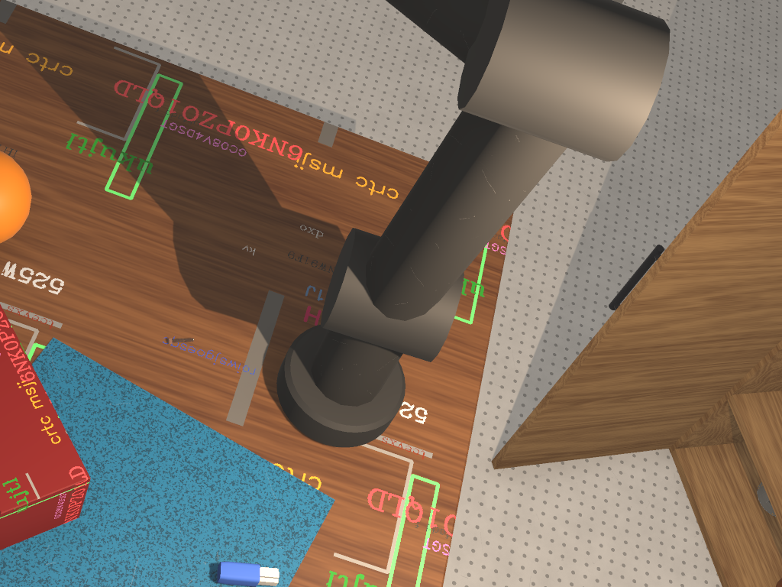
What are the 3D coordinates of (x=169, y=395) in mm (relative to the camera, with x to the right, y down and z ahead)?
(-181, 83, 1070)

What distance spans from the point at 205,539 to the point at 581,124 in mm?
496

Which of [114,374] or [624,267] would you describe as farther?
[624,267]

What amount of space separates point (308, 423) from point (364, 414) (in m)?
0.047

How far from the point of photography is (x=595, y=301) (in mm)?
2220

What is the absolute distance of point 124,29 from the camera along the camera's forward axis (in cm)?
222.8

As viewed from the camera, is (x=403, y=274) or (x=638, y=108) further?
(x=403, y=274)

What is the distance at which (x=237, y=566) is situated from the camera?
991mm

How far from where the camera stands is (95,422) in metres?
1.035

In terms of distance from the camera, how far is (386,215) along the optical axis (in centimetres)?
124.9

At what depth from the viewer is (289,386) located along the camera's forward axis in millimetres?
1073

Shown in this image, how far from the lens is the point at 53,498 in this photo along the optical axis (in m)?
0.928

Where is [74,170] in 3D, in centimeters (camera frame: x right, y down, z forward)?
(-28.2, -11.0, 116.5)

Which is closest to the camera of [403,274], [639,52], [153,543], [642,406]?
[639,52]

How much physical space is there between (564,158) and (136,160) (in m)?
1.323

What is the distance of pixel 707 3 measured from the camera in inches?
109.88

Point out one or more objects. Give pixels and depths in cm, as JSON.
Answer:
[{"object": "plug", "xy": [246, 574], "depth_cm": 98.9}]

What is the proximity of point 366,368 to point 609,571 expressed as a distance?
102.9 centimetres
